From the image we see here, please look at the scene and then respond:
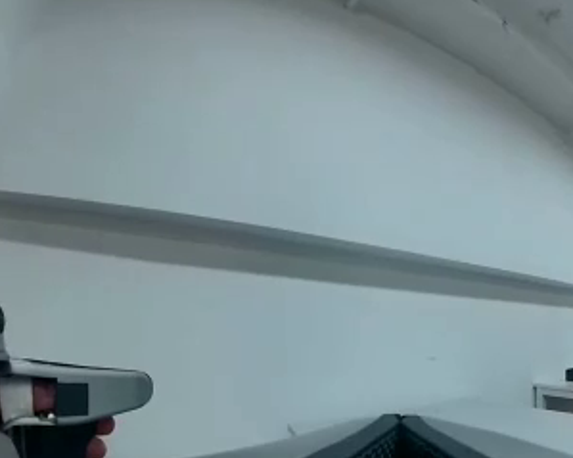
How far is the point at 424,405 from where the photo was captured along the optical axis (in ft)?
3.481

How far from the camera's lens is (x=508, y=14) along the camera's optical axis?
1409 mm

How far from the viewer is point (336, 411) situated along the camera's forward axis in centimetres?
104.0

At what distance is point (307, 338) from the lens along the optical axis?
1.136 m

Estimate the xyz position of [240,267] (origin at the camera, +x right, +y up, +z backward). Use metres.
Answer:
(-0.184, -0.148, -1.205)

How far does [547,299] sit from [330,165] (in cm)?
169.5

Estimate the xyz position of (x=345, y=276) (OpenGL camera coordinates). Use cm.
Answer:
(25.0, -20.7, -124.4)

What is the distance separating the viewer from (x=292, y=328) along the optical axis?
1.143 metres

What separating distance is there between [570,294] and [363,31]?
2363 mm

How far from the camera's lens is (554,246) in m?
1.337

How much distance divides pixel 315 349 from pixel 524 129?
2.132m

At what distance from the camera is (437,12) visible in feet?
4.925

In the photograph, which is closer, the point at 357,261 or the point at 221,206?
the point at 221,206

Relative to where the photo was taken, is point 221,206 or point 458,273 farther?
point 458,273

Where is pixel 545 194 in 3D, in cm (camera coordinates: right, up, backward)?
(173.1, 32.4, -147.3)

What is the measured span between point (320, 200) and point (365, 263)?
1.161 feet

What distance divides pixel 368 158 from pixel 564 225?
5.219 feet

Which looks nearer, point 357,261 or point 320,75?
point 357,261

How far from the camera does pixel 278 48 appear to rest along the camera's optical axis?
4.657 feet

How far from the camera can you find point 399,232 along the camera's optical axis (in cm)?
118.5

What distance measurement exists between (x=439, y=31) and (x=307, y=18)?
2.877 feet
